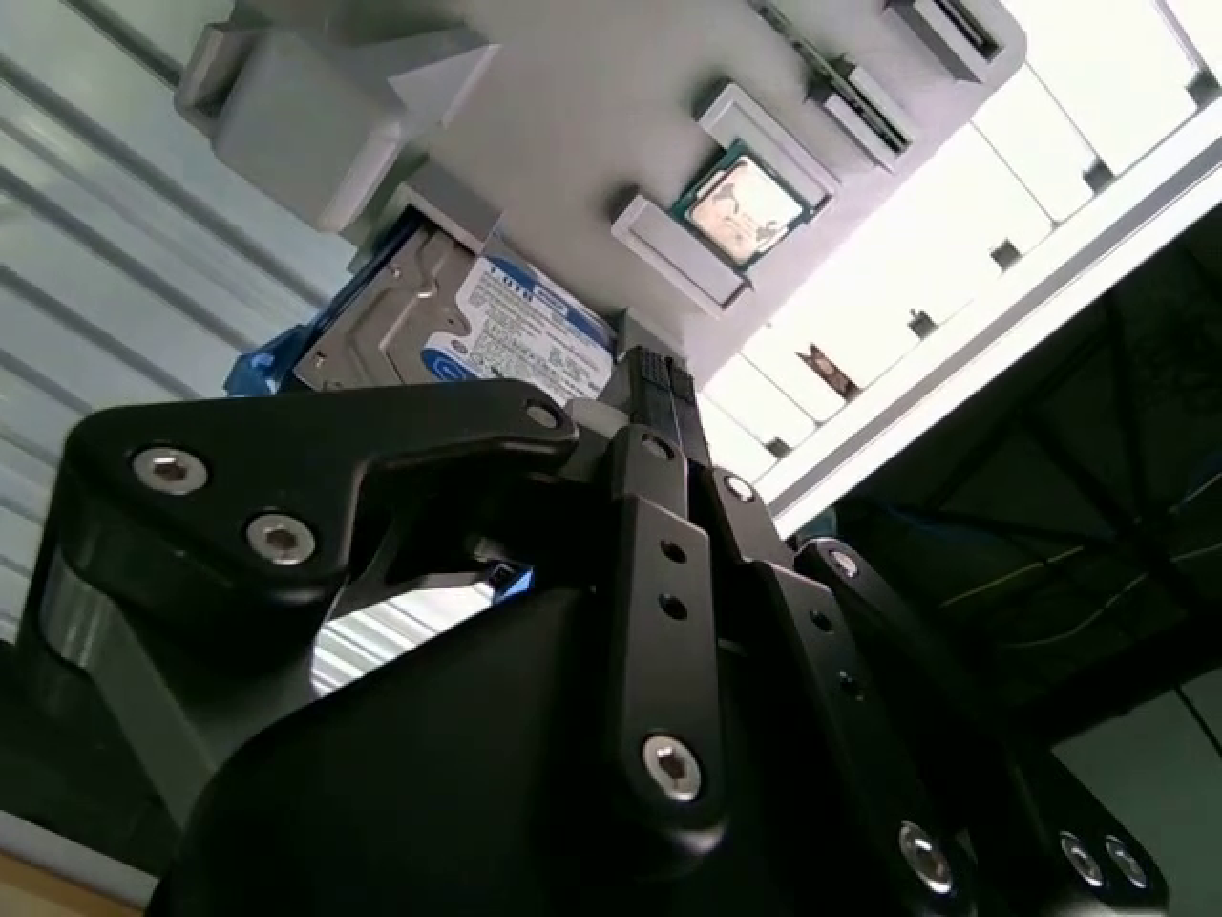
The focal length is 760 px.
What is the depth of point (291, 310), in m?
0.317
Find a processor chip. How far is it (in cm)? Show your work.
Position in the image: (745, 211)
Opposite edges: (709, 177), (777, 242)
Size in the image = √((777 − 709)² + (242 − 177)²) = 94 px
Actual size ≈ 3.5 cm
Depth = focal length × actual size / size in the image = 760 × 3.5 / 94 = 28.3 cm
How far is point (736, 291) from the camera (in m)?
0.289
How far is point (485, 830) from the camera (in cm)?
6.0
